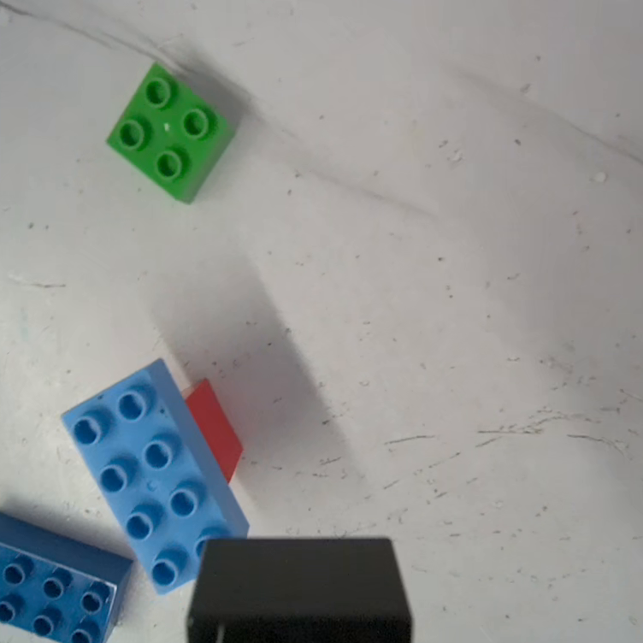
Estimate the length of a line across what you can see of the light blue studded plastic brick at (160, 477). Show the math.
Real size ≈ 3.6 cm
Edge pixels: (108, 506), (210, 451)
Apparent size = sqrt((210 - 108)^2 + (506 - 451)^2) = 116 px
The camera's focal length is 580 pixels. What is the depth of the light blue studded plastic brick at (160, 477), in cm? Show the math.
Depth = focal length * real size / apparent size = 580 * 3.6 / 116 = 18.0 cm
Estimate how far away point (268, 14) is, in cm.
21.2
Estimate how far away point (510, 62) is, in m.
0.210
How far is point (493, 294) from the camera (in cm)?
22.3
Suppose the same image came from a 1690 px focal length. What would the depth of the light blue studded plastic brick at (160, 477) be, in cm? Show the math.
Depth = focal length * real size / apparent size = 1690 * 3.6 / 116 = 52.4 cm
